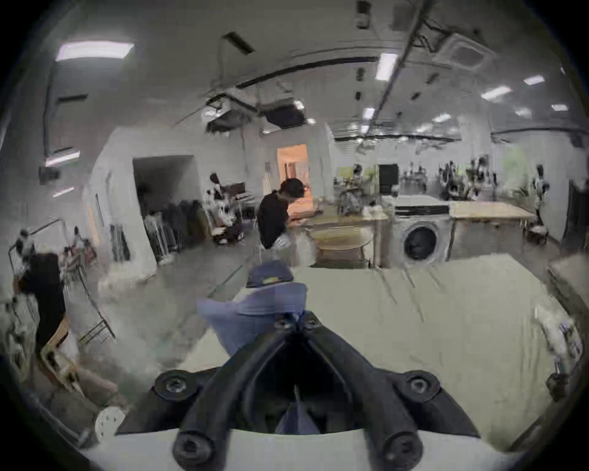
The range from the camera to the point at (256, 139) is 5.48 meters.
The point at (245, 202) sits 5.65 meters from the camera.
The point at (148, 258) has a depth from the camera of 2.80 meters.
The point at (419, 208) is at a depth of 1.25 meters.
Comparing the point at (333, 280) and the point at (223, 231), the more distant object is the point at (223, 231).
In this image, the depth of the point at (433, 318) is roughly 0.53 meters.
